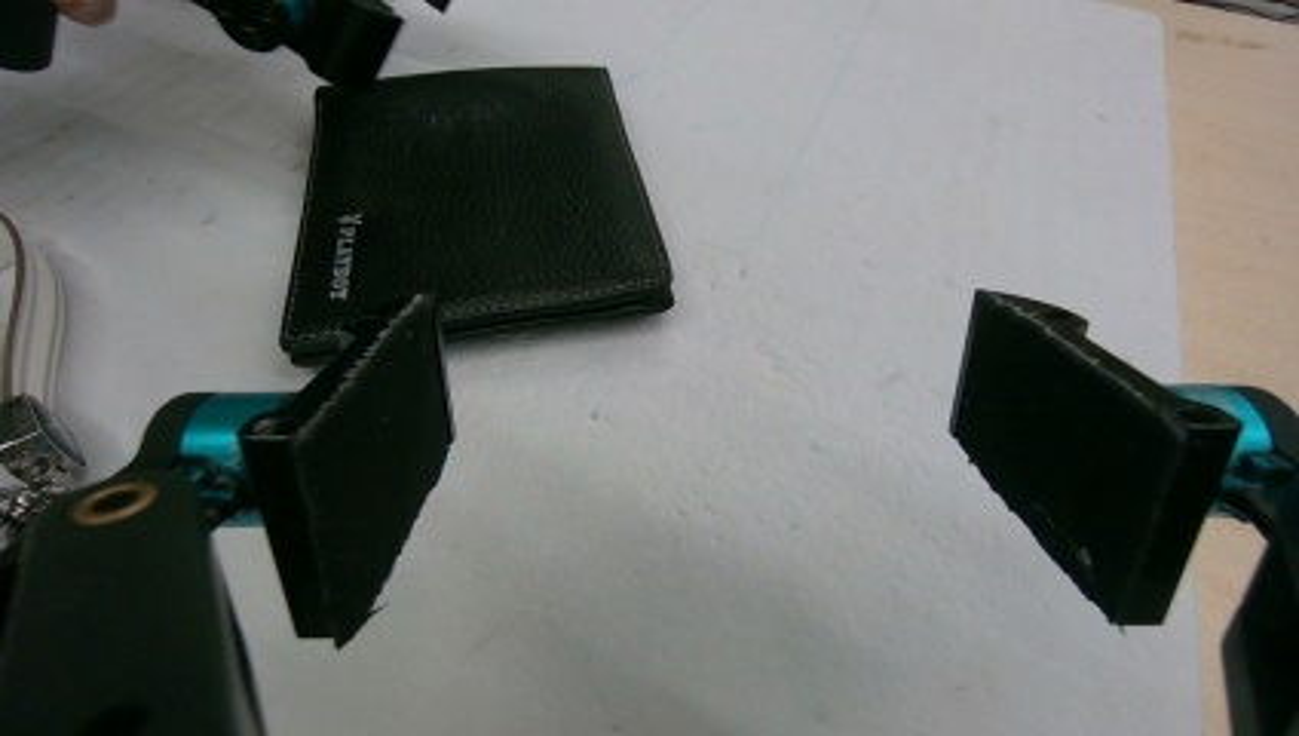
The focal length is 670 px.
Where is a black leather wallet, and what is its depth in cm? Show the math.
Pixel: (479, 200)
Opposite edges: (303, 226), (639, 178)
Size in pixels = √((639 − 303)² + (226 − 178)²) = 339 px
Actual size ≈ 9.3 cm
Depth = focal length × actual size / size in pixels = 670 × 9.3 / 339 = 18.4 cm
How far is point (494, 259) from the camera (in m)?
0.172
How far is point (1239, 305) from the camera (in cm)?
19.4
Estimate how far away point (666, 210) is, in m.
0.210
